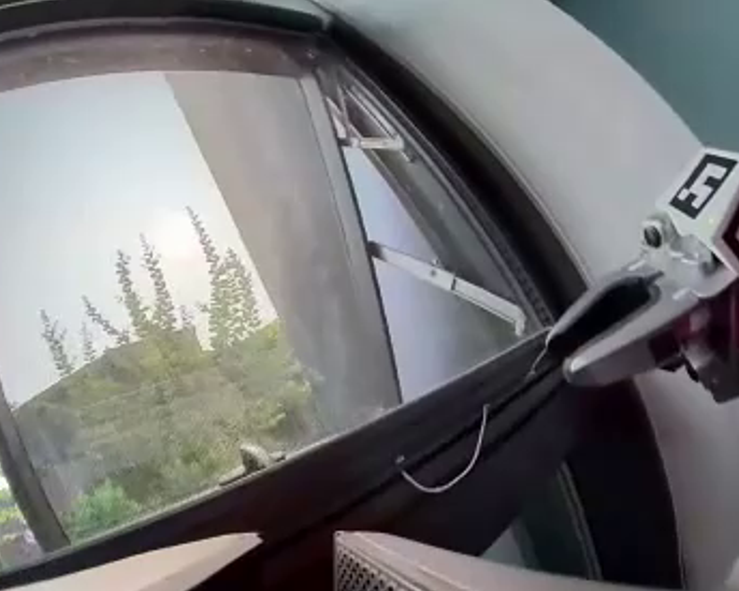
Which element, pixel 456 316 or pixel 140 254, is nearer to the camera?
pixel 140 254

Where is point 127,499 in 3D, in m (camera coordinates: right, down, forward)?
(-0.358, 0.294, 0.337)

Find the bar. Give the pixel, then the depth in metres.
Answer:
(267,508), 0.135 metres

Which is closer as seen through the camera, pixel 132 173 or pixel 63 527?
pixel 63 527

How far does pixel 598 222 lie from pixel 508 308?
0.548 ft

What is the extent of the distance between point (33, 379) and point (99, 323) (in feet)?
0.411

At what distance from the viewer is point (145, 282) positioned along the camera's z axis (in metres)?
0.423

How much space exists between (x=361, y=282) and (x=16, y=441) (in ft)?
2.113

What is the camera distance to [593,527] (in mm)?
390

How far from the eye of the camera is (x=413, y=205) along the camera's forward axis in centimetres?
59.1

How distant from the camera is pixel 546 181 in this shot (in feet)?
1.472

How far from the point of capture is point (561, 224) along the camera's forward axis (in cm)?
44.2

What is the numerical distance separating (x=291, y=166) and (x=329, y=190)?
0.096m

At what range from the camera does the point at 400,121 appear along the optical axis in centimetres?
52.7

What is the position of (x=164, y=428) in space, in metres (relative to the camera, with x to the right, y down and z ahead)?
(-0.311, 0.194, 0.403)

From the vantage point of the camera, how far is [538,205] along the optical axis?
0.456 m

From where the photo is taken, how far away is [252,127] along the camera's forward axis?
1.950 feet

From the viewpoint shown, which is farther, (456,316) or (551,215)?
(456,316)
